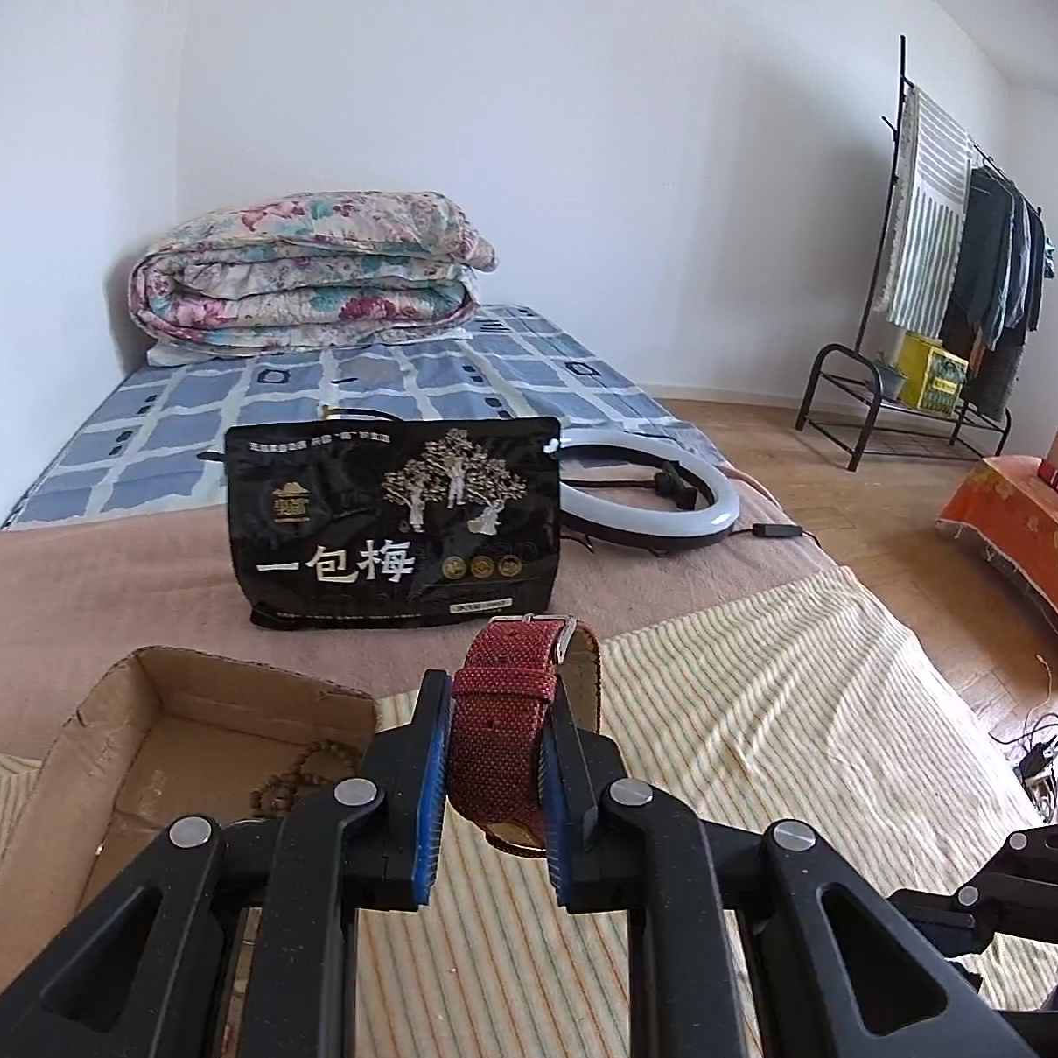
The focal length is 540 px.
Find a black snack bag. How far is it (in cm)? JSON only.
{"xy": [357, 523], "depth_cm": 36.7}
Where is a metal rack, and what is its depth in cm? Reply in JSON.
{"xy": [863, 388], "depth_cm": 157.1}
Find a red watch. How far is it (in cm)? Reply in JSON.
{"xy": [503, 685], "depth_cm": 10.2}
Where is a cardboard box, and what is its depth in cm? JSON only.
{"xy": [178, 732], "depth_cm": 28.8}
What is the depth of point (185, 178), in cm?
101.5
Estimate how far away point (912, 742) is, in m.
0.318
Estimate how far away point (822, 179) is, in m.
1.368
